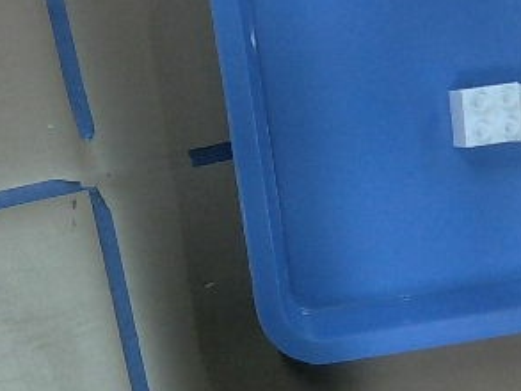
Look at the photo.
> check: width of the block at 484,112 < 0.05 m? Return a boolean.
true
> Depth of the block at 484,112 from the viewer?
about 0.456 m
